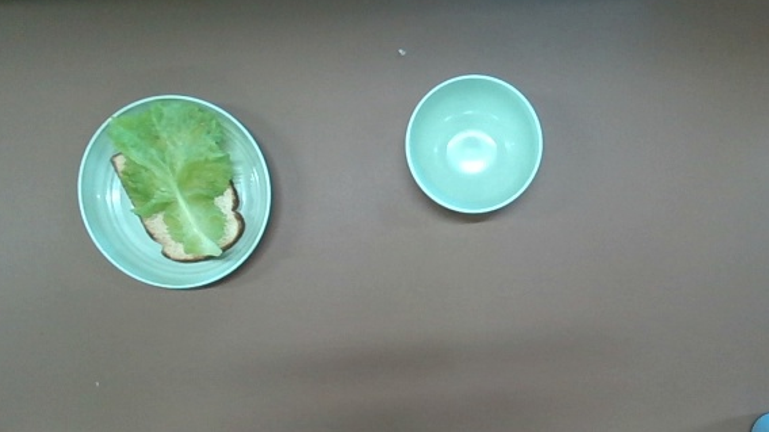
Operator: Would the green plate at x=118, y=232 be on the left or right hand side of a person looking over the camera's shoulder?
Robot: Left.
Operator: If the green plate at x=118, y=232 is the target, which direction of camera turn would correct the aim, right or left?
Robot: Left.
